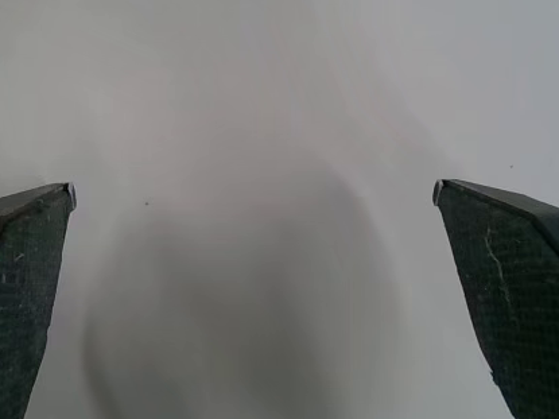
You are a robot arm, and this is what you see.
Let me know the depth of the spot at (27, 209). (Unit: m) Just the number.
0.078

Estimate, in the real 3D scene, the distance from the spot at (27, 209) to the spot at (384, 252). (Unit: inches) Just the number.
3.2

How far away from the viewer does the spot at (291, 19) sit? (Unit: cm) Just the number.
15.4

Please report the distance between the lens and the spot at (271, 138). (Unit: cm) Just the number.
13.4

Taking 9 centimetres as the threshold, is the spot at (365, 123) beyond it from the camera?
yes

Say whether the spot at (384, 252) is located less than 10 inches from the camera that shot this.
yes

